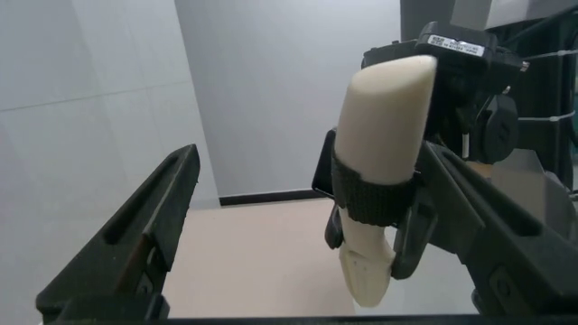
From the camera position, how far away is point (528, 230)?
79 mm

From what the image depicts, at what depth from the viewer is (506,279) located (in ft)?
0.254

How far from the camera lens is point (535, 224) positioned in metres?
0.079

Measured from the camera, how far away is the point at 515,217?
0.270ft
